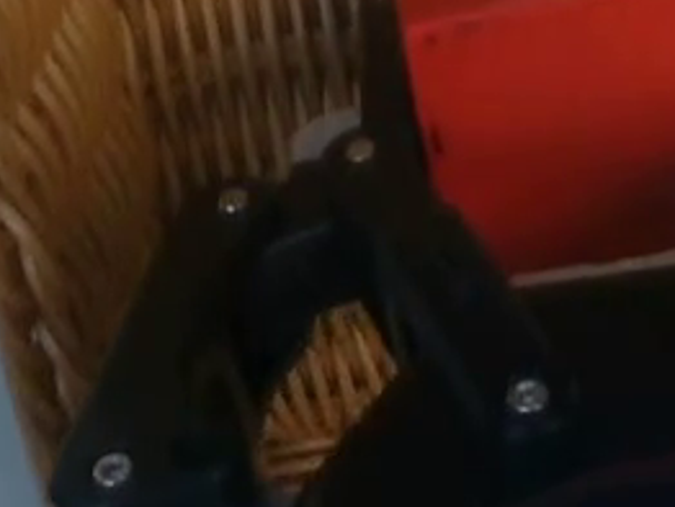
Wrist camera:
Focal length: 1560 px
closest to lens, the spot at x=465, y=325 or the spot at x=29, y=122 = The spot at x=465, y=325
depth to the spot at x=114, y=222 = 11.1 inches
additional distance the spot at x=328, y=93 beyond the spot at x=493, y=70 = 4.4 inches
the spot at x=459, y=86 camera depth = 7.5 inches
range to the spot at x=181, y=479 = 5.9 inches
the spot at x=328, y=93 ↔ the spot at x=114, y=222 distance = 2.0 inches
